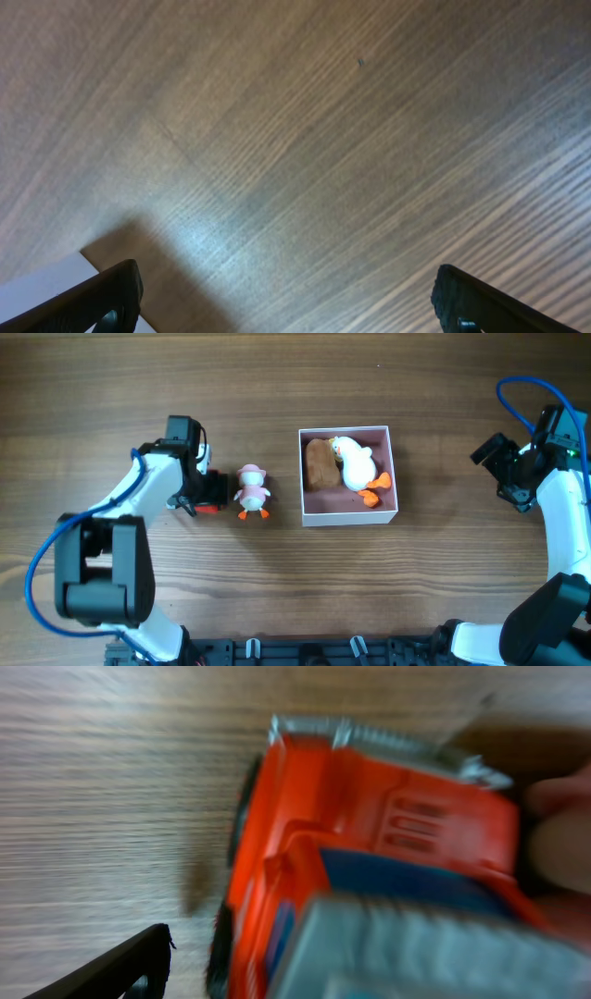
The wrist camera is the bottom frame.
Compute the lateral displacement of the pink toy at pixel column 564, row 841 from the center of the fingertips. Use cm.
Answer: Estimate: 7.2cm right.
